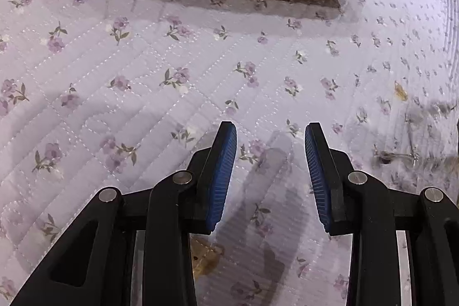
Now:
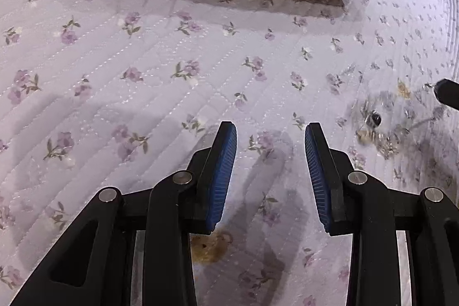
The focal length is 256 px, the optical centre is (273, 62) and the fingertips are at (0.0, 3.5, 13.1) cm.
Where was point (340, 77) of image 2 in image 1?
[336, 81]
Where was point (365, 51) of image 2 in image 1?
[361, 54]
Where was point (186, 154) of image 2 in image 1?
[179, 162]
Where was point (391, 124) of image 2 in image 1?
[388, 128]
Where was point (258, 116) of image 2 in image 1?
[250, 124]
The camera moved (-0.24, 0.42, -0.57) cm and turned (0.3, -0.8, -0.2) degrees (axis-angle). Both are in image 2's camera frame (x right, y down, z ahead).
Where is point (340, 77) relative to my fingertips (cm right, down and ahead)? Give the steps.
Same point in image 1: (336, 81)
Lens distortion: small
Without the rotation = (336, 81) rotated by (-0.3, 0.8, 0.2) degrees = (340, 83)
Parallax in y = 83 - 77 = 6 px, too small to triangulate
Depth ~ 20.4 cm
Right of the camera ~ 5.5 cm
Down from the camera ~ 1.2 cm
Offset = (right, down, depth) - fingertips = (5.5, 1.2, 20.4) - (0.0, 3.5, 13.1) = (5.5, -2.3, 7.3) cm
Between the fingers? no
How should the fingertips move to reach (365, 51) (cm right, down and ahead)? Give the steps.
Same point in image 1: (361, 54)
Lens distortion: small
Without the rotation = (361, 54) rotated by (-0.3, 0.8, 0.2) degrees = (365, 56)
Parallax in y = 56 - 51 = 5 px, too small to triangulate
Depth ~ 24.2 cm
Right of the camera ~ 9.1 cm
Down from the camera ~ -1.1 cm
Offset = (right, down, depth) - fingertips = (9.1, -1.1, 24.2) - (0.0, 3.5, 13.1) = (9.1, -4.6, 11.1) cm
Between the fingers? no
